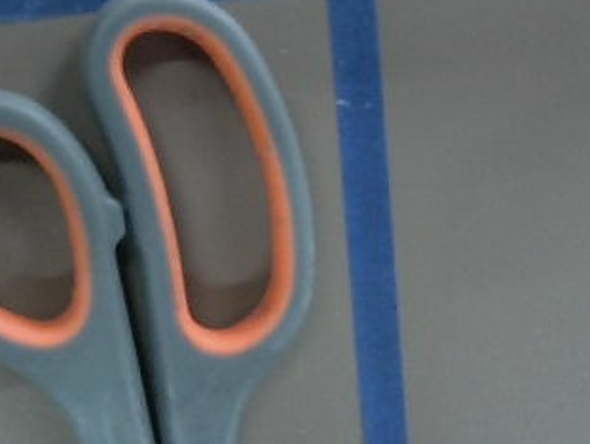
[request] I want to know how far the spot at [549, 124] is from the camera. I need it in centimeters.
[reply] Approximately 19.0 cm
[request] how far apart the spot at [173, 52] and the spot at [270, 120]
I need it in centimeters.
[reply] Approximately 2.3 cm
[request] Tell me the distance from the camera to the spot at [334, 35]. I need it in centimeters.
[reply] Approximately 17.3 cm
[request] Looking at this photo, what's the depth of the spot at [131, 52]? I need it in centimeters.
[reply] Approximately 16.1 cm
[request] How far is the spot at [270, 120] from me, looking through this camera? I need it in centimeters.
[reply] Approximately 17.1 cm
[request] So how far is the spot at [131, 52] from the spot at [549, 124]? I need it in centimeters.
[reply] Approximately 8.8 cm
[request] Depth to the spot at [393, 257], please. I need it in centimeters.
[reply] Approximately 18.5 cm
